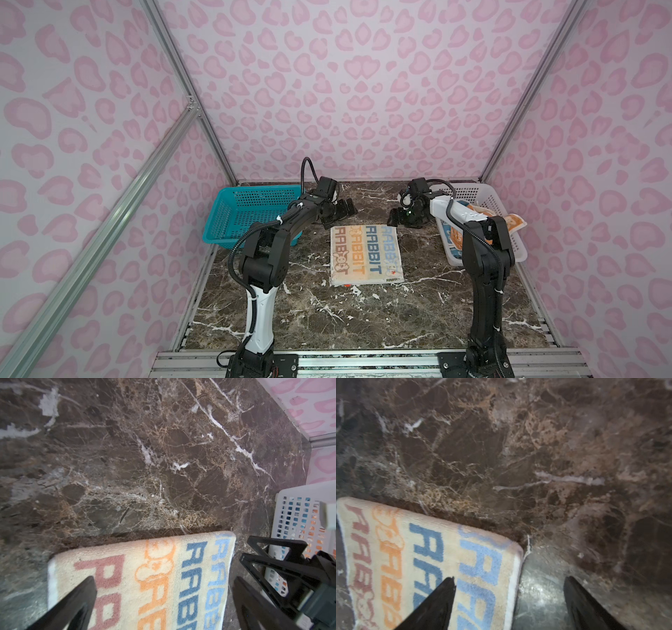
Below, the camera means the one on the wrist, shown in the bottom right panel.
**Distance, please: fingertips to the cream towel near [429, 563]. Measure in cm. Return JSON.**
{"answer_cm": 9.6}

